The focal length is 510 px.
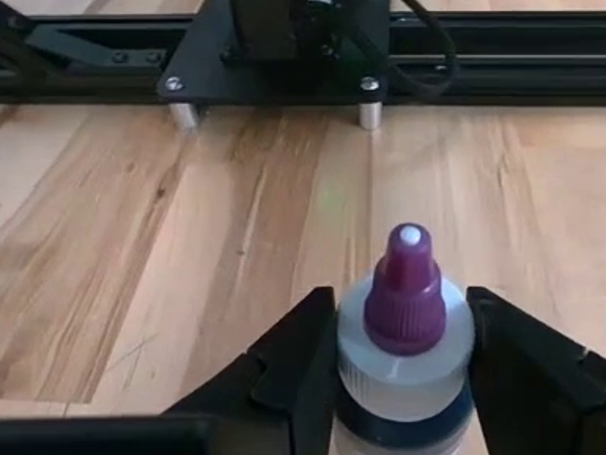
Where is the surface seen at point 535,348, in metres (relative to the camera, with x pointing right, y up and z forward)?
(0.034, -0.018, 0.072)

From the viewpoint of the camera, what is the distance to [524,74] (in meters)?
0.286

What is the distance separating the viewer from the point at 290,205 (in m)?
0.259

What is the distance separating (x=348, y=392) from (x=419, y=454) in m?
0.021

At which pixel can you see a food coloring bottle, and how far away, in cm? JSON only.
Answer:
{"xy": [405, 361], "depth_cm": 9.1}

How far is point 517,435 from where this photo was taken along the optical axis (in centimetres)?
7.4

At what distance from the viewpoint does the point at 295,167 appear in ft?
0.910

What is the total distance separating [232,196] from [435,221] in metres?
0.104

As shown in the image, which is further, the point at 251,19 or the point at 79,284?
the point at 251,19

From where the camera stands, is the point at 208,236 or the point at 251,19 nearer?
the point at 208,236

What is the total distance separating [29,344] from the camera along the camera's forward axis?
224 mm

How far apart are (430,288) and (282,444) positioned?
0.123 feet

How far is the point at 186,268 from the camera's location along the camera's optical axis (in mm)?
240

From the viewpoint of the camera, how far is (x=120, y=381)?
207 mm

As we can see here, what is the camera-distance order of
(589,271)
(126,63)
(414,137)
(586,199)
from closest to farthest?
(589,271) < (586,199) < (414,137) < (126,63)

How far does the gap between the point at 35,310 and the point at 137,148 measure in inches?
4.27

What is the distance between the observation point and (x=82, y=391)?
207 mm

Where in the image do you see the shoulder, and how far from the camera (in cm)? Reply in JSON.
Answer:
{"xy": [348, 384], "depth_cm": 9.8}

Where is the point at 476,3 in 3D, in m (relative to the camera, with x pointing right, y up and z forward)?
(0.129, 0.166, 0.365)
